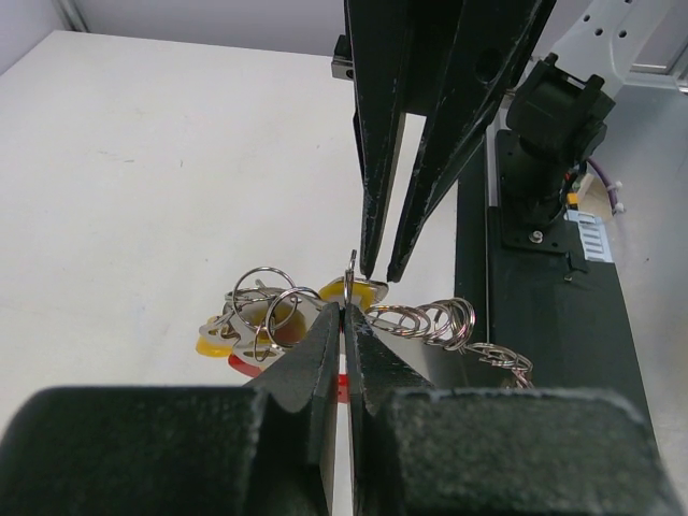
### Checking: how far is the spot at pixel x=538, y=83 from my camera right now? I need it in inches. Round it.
Looks like 15 inches.

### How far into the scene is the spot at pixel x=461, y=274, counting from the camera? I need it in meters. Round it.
It's 0.44 meters away.

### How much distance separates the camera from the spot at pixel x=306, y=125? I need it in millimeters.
578 millimeters from the camera.

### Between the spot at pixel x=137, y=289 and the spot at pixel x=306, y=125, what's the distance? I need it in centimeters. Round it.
Close to 31 centimeters.

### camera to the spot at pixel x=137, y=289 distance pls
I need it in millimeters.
Roughly 421 millimeters from the viewpoint.

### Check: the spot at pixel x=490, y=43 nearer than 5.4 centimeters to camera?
No.

